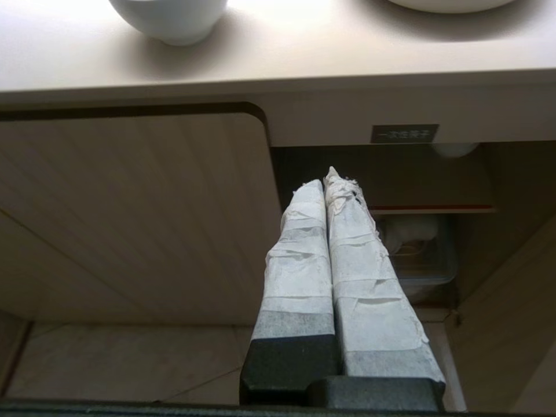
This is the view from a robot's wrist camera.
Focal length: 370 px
Please tell me the depth of the black label at <404, 133> as seen from the camera. Report lengths in centimeters. Leave out the unit.
38.3
Please tell me the depth of the spot at <158, 143> as seen from the camera. Report lengths in centimeters. Leave out the unit.
39.4
Please tell me the depth of the spot at <2, 273> as seen from the camera. Report lengths in centimeters. Leave out the unit.
77.5
Please tell me the depth of the spot at <533, 153> as seen from the camera. Report lengths in centimeters. Leave out the unit.
55.5
Please tell me the depth of the spot at <44, 138> as seen from the camera. Report lengths in centimeters. Leave out the unit.
39.6
Please tell me the depth of the spot at <489, 114> as seen from the camera. Report lengths in centimeters. Leave out the unit.
34.4
Depth reading at the spot at <115, 347> (centimeters)? Leave out the unit.
113.3
Work out how far the spot at <44, 138> is from the black label at <404, 133>. Report lengths in centimeters. Leave out the unit.
37.6
